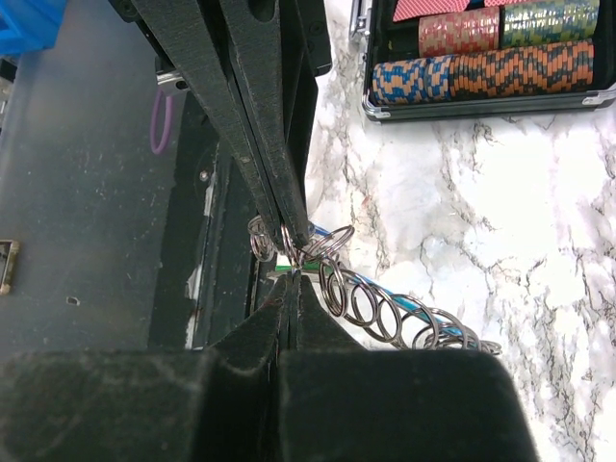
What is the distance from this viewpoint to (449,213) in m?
0.348

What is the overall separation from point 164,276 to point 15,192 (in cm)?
33.9

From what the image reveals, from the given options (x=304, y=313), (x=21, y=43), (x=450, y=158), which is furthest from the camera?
(x=21, y=43)

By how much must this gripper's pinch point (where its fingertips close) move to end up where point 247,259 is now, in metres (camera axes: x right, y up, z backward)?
(-0.062, -0.009, -0.265)

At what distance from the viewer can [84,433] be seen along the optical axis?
3.0 cm

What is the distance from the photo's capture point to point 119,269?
47.3 centimetres

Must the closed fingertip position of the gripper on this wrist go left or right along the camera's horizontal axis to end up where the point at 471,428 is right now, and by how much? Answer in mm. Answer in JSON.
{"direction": "right", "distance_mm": 19}

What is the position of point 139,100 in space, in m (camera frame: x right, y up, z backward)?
(-0.239, 0.185, -0.523)

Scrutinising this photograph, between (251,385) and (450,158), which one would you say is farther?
(450,158)

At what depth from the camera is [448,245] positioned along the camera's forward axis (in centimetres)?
34.2

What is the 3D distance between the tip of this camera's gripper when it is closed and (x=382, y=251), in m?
0.226

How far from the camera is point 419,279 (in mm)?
345

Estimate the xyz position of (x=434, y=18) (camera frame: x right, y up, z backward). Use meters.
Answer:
(0.114, 0.198, -0.345)

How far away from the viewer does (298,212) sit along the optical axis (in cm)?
13.8

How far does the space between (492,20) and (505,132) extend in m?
0.097

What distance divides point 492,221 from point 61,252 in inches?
21.30

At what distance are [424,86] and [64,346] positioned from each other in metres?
0.525

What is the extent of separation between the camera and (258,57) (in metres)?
0.115

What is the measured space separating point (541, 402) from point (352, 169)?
0.261 metres

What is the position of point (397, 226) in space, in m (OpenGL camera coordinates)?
(0.083, 0.006, -0.362)

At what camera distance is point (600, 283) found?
0.970 ft

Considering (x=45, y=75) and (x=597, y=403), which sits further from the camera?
(x=45, y=75)

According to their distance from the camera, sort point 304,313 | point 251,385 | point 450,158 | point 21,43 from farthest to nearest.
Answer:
point 21,43 → point 450,158 → point 304,313 → point 251,385

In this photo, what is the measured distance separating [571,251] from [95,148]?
586 millimetres

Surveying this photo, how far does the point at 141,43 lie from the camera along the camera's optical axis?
54.4cm

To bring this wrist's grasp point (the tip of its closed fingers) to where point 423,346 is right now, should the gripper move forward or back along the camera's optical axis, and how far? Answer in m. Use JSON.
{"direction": "forward", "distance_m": 0.176}

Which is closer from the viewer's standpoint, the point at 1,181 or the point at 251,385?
the point at 251,385
